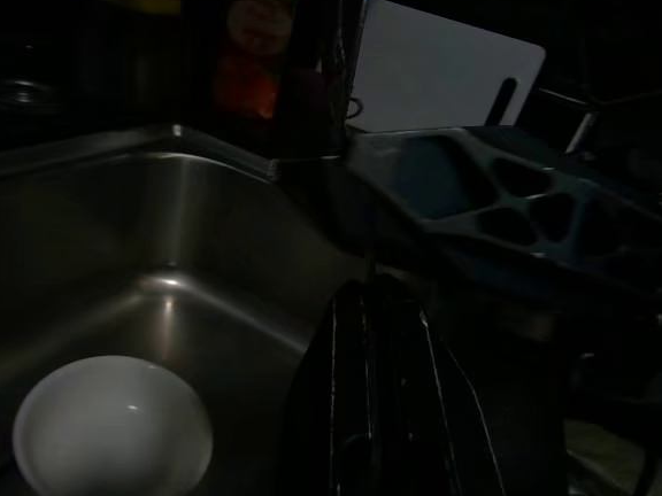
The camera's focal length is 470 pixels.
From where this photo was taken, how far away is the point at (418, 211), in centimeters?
8.5 cm
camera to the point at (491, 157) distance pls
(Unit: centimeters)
8.7 cm
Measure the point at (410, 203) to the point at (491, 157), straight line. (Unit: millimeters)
18 mm
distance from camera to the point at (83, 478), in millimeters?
387 mm
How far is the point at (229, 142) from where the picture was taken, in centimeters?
56.0 cm
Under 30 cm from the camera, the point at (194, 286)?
no
